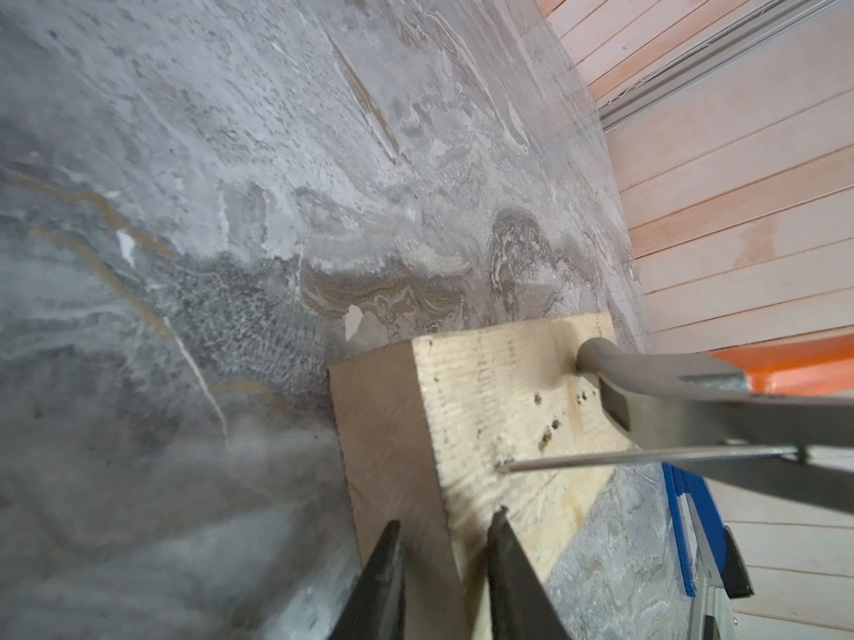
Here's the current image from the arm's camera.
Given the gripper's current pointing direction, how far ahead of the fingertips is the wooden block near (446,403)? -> About 13 millimeters, forward only.
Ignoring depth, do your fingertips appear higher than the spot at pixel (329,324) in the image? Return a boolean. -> False.
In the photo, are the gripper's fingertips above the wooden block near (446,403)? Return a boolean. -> False.
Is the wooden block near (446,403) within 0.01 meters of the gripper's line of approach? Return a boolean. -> false
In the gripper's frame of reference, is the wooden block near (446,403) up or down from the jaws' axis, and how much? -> Move the gripper 29 millimeters up.
